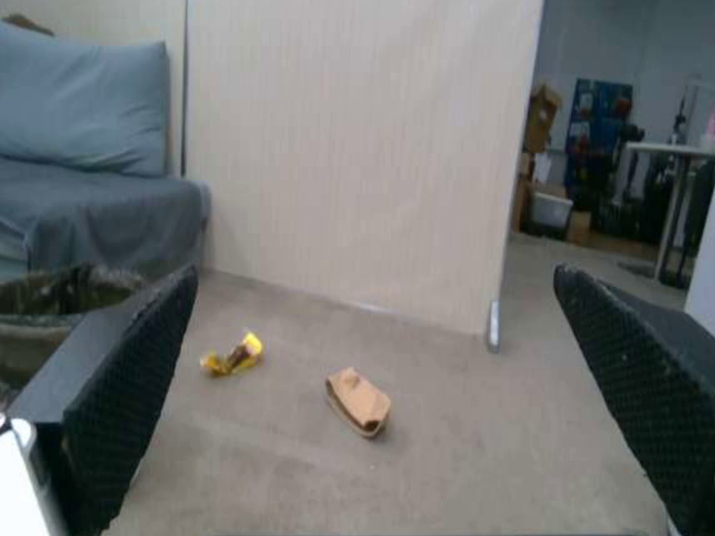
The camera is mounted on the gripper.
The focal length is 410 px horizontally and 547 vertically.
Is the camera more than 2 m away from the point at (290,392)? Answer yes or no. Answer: no
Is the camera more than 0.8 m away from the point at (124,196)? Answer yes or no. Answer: yes
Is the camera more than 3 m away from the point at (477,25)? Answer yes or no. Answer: no
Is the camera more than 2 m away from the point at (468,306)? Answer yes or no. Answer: no
